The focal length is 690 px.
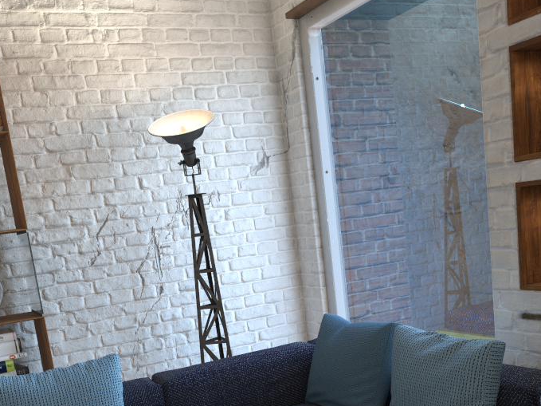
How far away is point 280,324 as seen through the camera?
419 centimetres

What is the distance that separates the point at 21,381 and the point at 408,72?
2168mm

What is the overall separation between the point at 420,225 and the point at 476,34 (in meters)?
0.86

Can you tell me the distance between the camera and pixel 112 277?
377 centimetres

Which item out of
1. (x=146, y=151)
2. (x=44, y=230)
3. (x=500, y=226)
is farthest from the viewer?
(x=146, y=151)

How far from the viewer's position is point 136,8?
3.96m

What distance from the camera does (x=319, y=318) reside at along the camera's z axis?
4118mm

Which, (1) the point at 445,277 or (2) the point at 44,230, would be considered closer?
(1) the point at 445,277

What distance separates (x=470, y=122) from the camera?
9.96 feet

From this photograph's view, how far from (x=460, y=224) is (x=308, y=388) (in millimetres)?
984

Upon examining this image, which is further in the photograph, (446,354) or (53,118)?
(53,118)

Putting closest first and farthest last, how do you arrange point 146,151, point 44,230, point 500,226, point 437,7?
point 500,226
point 437,7
point 44,230
point 146,151

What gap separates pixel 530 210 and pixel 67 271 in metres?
2.33

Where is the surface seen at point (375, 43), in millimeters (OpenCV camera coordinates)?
(507, -743, 3594)

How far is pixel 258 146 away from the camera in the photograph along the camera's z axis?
4215mm

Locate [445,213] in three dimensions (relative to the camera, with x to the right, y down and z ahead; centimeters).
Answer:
(79, 5, 320)

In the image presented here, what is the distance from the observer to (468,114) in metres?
3.04

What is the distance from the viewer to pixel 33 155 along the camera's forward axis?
3650mm

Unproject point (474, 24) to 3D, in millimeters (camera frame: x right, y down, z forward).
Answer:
(814, -691, 2995)

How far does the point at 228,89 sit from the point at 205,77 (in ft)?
0.48

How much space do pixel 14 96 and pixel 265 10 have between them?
59.1 inches

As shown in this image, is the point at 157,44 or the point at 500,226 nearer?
the point at 500,226

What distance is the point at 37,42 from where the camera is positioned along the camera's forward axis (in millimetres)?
3712
